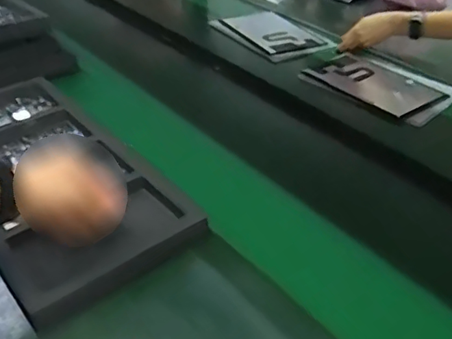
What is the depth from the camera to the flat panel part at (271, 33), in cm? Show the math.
Edges: (208, 22), (333, 44)
Real size parallel to the image plane ≈ 30.3 cm
Size in the image = sqrt((333 - 208)^2 + (44 - 22)^2) = 127 px
Focal length ≈ 510 px
Distance from the camera = focal length * real size / size in the image = 510 * 30.3 / 127 = 121.7 cm
